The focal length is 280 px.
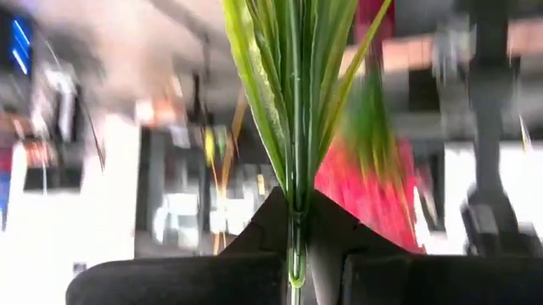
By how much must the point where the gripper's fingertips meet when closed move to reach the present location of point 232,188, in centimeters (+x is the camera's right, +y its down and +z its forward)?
(-40.3, 29.3, 228.9)

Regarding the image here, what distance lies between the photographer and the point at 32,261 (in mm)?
2511

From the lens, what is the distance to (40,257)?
2.53 m

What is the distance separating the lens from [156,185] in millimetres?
2587

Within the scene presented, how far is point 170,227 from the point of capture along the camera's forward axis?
2.58 m

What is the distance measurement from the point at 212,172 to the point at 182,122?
51.4 centimetres

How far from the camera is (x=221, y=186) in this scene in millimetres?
2421

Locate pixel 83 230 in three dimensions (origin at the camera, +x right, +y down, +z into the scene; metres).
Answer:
(-1.870, 0.744, 2.622)

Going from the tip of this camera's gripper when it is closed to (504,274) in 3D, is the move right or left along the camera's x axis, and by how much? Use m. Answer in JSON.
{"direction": "right", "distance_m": 0.018}

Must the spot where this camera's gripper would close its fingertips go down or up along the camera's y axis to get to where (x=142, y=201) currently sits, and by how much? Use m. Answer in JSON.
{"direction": "down", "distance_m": 0.447}

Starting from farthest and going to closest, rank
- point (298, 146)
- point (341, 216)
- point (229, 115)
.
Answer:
point (229, 115) → point (298, 146) → point (341, 216)

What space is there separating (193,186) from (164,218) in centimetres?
45.4

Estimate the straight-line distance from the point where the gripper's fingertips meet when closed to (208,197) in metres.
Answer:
2.47

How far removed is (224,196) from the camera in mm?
2424

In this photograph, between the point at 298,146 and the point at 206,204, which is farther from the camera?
the point at 206,204

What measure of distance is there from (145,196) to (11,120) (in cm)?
120.2

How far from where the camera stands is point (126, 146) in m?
2.73

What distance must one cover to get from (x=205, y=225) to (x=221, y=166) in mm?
574

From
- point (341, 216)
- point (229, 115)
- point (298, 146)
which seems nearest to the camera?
point (341, 216)

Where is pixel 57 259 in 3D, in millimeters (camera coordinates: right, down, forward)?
(-2072, 1004, 2556)

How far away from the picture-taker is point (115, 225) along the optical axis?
105.31 inches

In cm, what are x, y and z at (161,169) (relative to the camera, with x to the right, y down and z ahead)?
(-108.7, 15.2, 256.5)

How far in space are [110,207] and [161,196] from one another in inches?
22.46

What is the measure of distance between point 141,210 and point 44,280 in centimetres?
105.0

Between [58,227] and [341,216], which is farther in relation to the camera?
[58,227]

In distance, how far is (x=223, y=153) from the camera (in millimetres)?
2390

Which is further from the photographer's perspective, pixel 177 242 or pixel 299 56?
pixel 177 242
